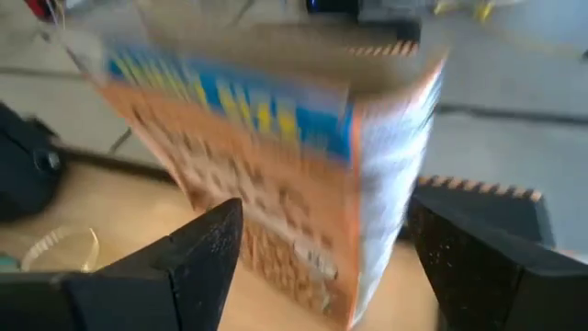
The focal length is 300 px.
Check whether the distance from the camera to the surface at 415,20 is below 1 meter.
Nope.

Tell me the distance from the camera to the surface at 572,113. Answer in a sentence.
I'd say 1.64 meters.

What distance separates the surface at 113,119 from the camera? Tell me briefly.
Roughly 2.24 meters.

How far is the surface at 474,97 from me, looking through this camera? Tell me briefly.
Close to 1.82 meters.

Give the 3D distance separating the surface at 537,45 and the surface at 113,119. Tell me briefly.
Roughly 3.13 meters.

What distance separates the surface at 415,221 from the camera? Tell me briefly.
Around 0.10 meters.

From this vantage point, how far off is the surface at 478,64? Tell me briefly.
Around 2.03 meters.

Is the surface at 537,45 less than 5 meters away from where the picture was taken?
Yep.

